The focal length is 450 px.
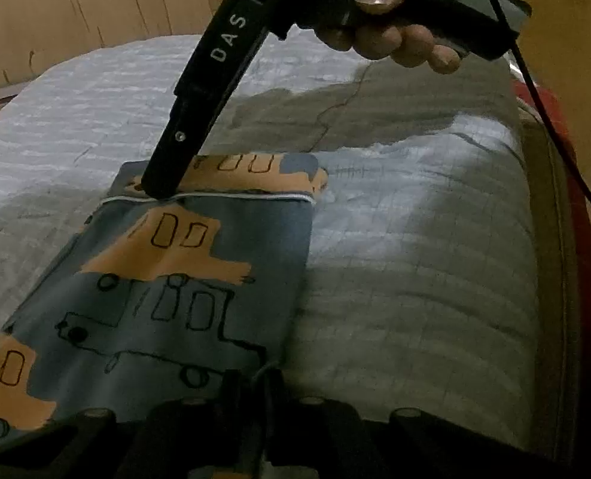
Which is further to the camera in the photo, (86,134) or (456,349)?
(86,134)

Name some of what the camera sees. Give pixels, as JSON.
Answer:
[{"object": "black cable", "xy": [550, 131]}]

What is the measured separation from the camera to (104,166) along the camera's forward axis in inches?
12.32

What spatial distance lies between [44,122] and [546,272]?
48.6 cm

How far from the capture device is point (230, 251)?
0.638 feet

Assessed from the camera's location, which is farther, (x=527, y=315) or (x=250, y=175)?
(x=250, y=175)

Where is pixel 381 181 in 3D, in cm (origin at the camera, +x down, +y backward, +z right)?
(-3.2, -24.1, 4.8)

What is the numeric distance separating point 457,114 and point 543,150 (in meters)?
0.126

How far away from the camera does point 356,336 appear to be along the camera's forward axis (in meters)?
0.168

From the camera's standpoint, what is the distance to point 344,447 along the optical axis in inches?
3.03

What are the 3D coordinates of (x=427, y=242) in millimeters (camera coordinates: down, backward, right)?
(1, -202, 62)

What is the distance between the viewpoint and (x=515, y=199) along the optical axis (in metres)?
0.226

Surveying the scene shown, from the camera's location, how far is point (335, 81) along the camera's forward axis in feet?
1.157

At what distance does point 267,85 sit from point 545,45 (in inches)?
18.19

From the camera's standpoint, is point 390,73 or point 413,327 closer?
point 413,327

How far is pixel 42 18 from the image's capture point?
31.69 inches

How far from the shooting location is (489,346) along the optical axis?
0.159 m

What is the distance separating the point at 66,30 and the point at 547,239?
985 mm
